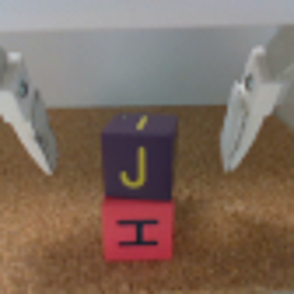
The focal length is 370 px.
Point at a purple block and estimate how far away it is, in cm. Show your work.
Location: (138, 148)
Opposite edges: (103, 155), (169, 155)
Apparent span = 169 - 103 = 66 px
Real span: about 3.1 cm
Depth = focal length * real span / apparent span = 370 * 3.1 / 66 = 17.4 cm
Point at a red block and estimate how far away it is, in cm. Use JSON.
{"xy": [131, 229], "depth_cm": 18.3}
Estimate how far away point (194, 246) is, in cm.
20.3
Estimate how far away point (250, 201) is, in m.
0.247
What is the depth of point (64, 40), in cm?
42.2
